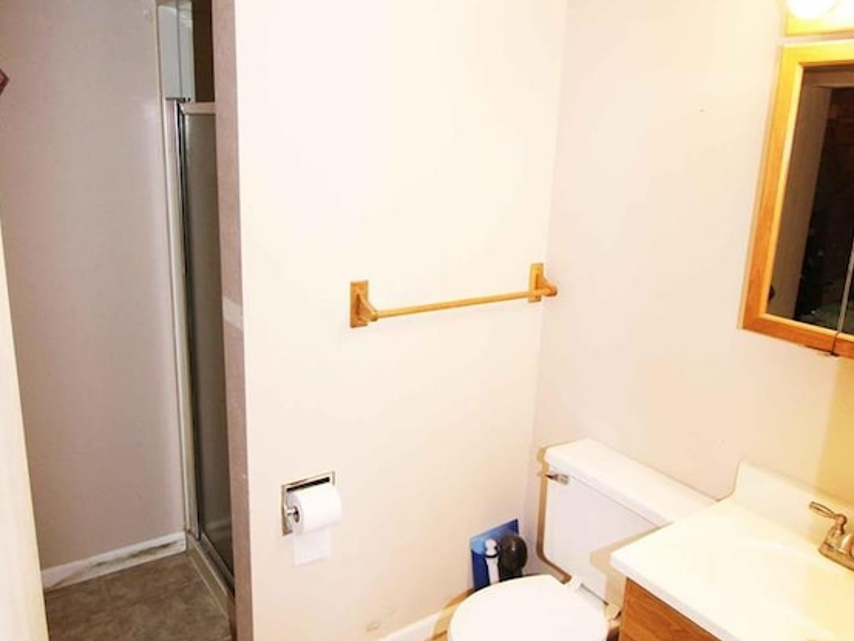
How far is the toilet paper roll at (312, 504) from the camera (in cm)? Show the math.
Edge pixels: (284, 514), (341, 501)
Physical size ≈ 17.1 cm
Apparent size = √((341 − 284)² + (514 − 501)²) = 58 px
Focal length ≈ 660 px
Distance = focal length × physical size / apparent size = 660 × 17.1 / 58 = 194.6 cm
